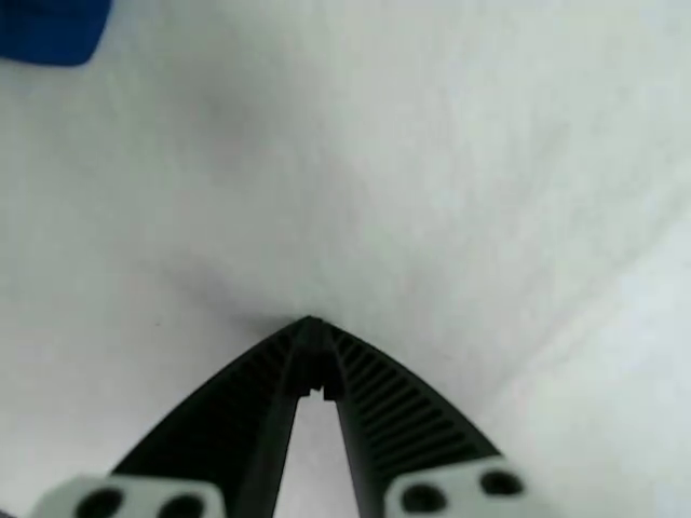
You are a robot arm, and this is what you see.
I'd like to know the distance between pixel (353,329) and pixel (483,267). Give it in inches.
1.3
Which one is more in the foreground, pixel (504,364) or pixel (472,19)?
pixel (472,19)
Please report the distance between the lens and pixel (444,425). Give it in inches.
3.6
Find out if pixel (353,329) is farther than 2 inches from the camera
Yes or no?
yes
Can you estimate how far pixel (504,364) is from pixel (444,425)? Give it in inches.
1.4
